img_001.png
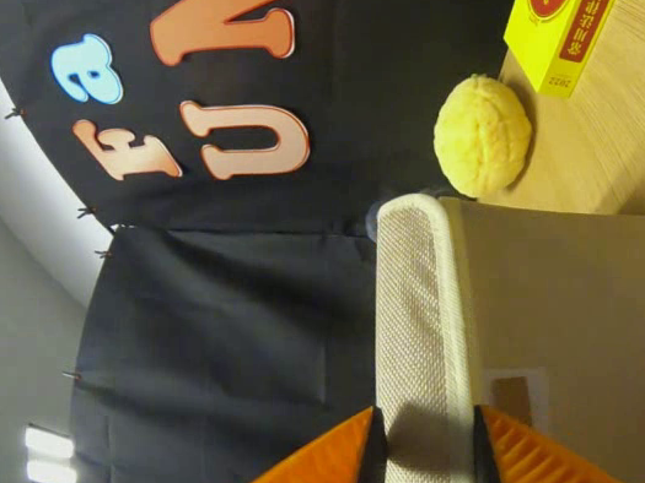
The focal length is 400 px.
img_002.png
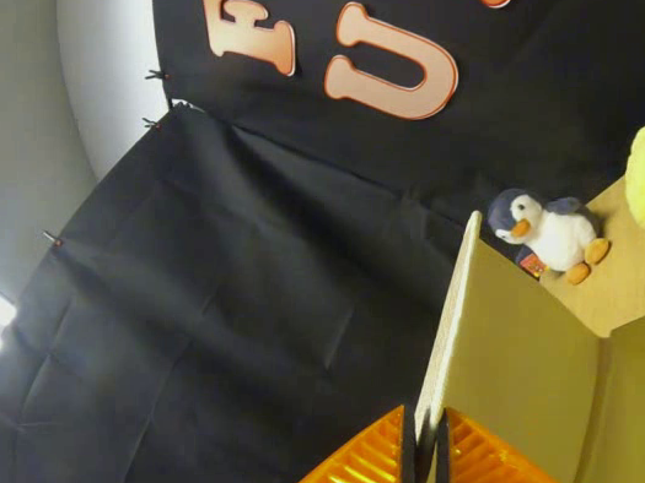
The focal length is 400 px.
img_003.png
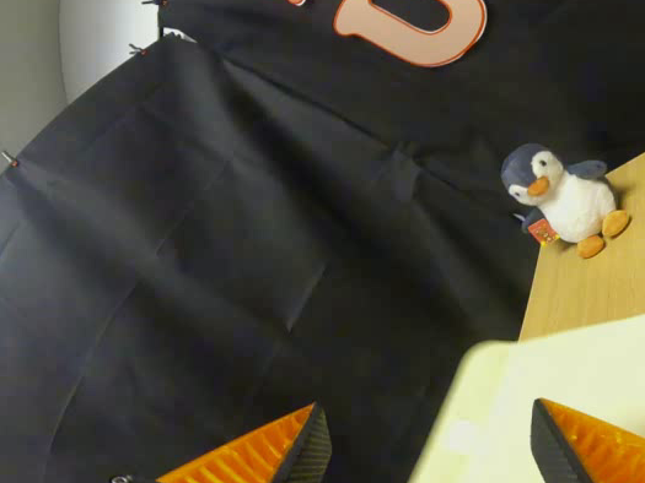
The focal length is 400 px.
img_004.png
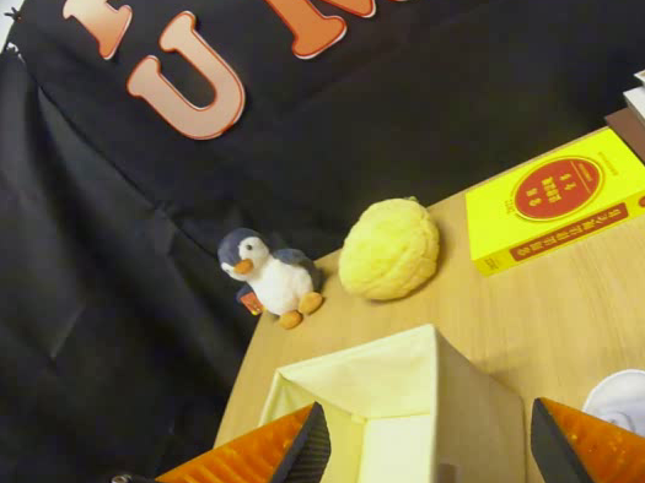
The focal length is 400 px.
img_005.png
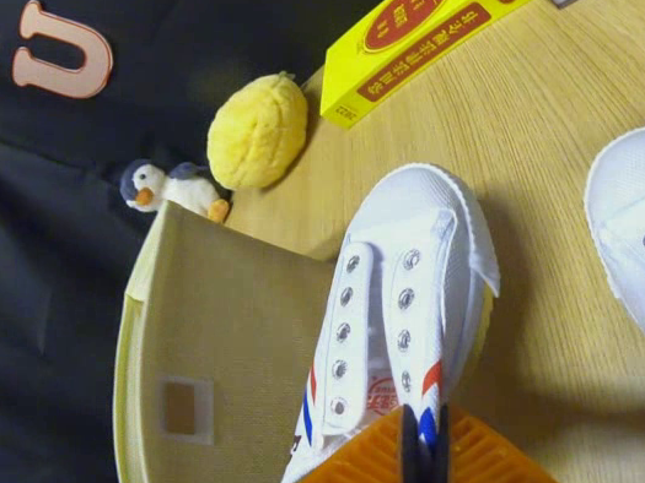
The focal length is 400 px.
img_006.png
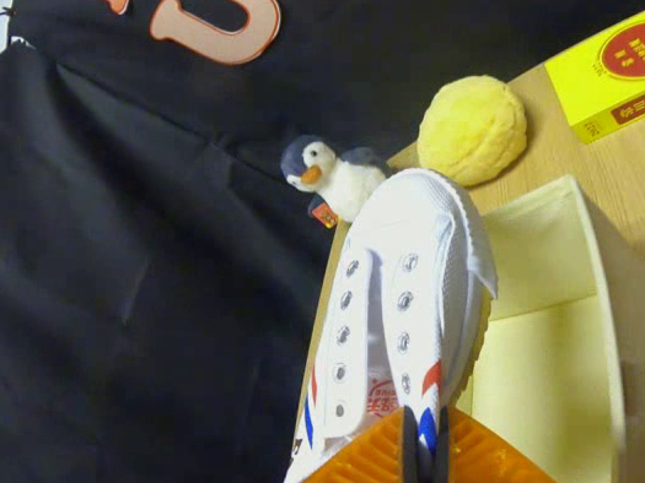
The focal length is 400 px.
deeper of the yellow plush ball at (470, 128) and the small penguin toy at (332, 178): the small penguin toy
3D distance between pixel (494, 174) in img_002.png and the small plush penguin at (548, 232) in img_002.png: 37.1 cm
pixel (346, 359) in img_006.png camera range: 16.8 cm
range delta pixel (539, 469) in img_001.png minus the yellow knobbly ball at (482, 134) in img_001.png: -37.4 cm
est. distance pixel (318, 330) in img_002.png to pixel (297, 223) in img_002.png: 34.1 cm
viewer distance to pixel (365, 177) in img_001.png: 106.0 cm
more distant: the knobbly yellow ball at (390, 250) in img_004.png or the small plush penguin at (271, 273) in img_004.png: the small plush penguin
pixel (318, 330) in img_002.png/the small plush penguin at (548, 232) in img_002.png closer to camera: the small plush penguin at (548, 232) in img_002.png
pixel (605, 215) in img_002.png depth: 63.8 cm
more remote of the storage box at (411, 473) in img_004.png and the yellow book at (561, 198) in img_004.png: the yellow book
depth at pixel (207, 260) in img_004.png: 123.9 cm
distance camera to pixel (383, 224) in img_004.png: 58.7 cm
